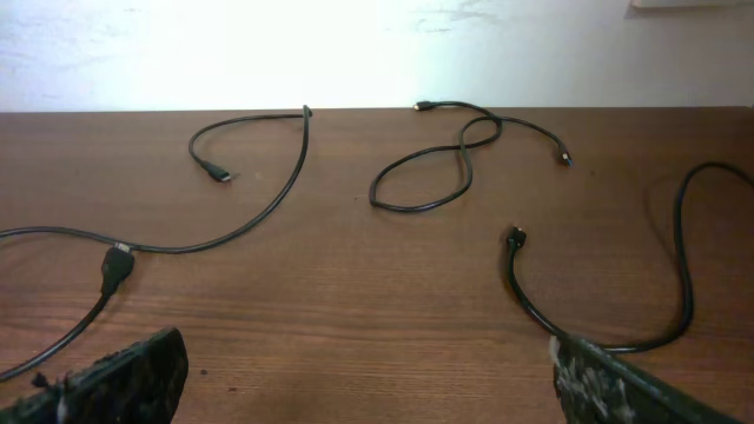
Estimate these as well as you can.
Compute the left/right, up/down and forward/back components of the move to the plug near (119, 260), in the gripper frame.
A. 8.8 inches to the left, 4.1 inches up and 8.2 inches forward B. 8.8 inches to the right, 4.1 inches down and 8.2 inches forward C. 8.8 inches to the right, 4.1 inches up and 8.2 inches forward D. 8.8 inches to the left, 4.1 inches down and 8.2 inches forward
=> D
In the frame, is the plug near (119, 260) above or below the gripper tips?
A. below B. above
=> B
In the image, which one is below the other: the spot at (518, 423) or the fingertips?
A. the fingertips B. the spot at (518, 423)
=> B
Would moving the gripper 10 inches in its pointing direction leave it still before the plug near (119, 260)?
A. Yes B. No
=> B
